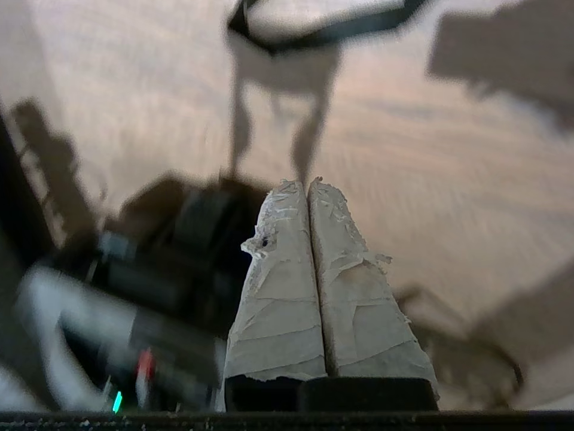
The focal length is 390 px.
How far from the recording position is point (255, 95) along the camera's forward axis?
47.8 cm

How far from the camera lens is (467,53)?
0.367m

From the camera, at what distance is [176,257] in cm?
45.0

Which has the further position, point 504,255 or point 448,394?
point 448,394

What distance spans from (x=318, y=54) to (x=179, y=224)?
0.870 feet

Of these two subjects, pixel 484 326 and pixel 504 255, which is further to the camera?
pixel 484 326

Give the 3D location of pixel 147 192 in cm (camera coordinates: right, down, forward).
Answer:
(-24.8, -4.1, 68.1)

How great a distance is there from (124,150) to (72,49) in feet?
0.537

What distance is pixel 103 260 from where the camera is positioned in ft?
1.420

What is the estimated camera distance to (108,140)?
2.079ft

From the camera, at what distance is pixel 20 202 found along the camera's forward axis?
80.0 centimetres

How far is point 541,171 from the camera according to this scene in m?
0.412

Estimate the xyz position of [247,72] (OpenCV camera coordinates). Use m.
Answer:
(-0.048, -0.171, 0.463)

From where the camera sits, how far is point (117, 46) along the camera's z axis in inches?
19.90

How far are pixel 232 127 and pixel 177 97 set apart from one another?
3.45 inches

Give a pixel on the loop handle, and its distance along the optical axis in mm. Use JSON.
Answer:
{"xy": [318, 27], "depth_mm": 400}

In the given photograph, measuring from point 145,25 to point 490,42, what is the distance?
38.5 centimetres

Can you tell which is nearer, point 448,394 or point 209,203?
point 209,203
